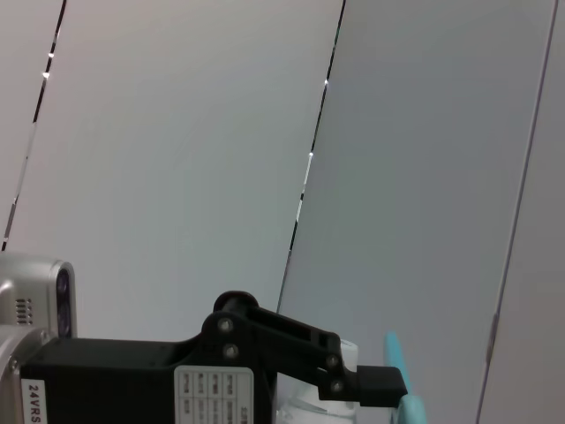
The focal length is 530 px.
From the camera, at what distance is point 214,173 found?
0.791 m

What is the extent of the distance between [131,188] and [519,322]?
0.509 m

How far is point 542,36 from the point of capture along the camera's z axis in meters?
0.551

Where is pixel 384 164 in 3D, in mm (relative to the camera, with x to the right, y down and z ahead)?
(129, -65, 716)

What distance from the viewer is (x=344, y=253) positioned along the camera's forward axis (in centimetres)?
75.0

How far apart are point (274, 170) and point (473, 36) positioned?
1.135 ft

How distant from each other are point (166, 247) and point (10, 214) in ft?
0.661

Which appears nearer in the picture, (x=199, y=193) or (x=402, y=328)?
(x=402, y=328)

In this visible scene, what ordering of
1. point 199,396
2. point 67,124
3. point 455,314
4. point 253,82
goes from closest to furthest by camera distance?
point 199,396, point 455,314, point 67,124, point 253,82

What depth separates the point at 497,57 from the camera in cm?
59.4

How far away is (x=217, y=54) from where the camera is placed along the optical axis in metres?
0.782

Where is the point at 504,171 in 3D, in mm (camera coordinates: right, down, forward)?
(222, -43, 553)

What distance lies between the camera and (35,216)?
2.246 ft

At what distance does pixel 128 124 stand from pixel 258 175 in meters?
0.205

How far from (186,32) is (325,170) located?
28.5cm

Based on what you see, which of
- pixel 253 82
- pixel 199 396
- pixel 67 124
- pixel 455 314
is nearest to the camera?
pixel 199 396

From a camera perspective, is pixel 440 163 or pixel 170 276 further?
pixel 170 276

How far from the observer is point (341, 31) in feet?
2.887

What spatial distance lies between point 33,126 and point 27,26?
123mm

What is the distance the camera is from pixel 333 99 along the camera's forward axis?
85.6 centimetres

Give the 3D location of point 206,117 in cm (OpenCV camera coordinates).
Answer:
(-12.0, -14.0, 78.0)

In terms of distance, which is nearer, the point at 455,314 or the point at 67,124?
the point at 455,314

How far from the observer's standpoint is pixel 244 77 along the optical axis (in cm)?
80.4
